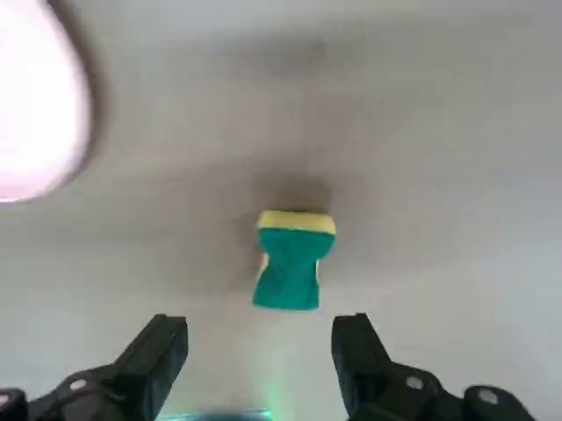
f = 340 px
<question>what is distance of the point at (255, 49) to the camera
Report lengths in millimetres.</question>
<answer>I'd say 241 millimetres.</answer>
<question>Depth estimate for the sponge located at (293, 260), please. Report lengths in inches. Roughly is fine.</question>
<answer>Its depth is about 12 inches.</answer>
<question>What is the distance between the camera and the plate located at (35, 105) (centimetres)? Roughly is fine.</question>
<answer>25 centimetres or so.</answer>
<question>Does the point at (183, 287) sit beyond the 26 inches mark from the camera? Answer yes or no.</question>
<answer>No.</answer>
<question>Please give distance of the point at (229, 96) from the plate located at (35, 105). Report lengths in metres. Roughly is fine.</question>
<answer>~0.14 metres</answer>
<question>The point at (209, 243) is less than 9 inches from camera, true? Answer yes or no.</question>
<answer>No.</answer>
